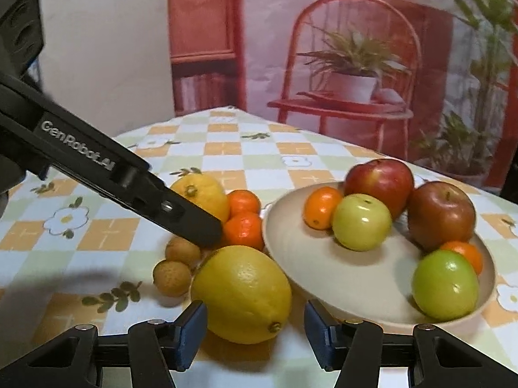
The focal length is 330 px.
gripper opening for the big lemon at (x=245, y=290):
5.7 centimetres
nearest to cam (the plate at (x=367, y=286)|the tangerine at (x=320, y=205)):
the plate
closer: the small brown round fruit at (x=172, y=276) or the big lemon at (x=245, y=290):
the big lemon
